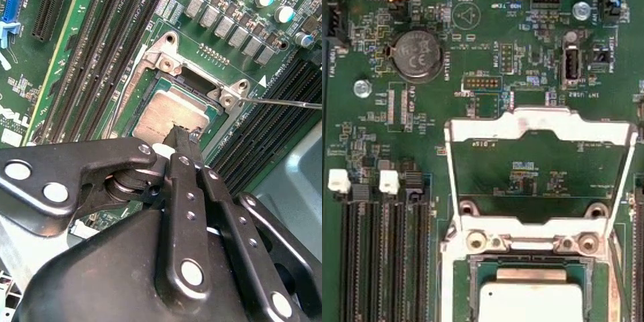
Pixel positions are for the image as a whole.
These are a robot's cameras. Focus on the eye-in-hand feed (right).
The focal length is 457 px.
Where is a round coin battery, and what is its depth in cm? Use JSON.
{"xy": [417, 54], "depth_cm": 19.1}
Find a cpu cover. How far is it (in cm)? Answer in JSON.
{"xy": [536, 122], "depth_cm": 14.2}
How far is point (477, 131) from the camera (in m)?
0.15
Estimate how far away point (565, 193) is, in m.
0.19
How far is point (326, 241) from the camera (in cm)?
19.3
